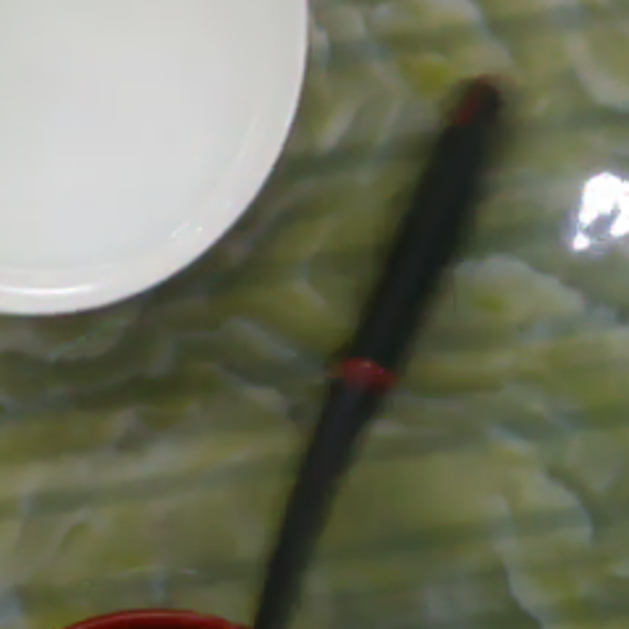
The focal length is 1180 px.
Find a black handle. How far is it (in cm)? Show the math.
Location: (446, 192)
Endpoints: (375, 362), (494, 85)
Size in pixels = √((494 − 375)² + (362 − 85)²) = 301 px
Real size ≈ 11.8 cm
Distance = focal length × real size ÷ size in pixels = 1180 × 11.8 ÷ 301 = 46.3 cm
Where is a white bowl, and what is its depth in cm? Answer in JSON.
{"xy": [22, 111], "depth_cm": 44.5}
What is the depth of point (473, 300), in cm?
48.1
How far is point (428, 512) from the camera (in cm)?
49.2
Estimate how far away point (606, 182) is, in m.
0.475
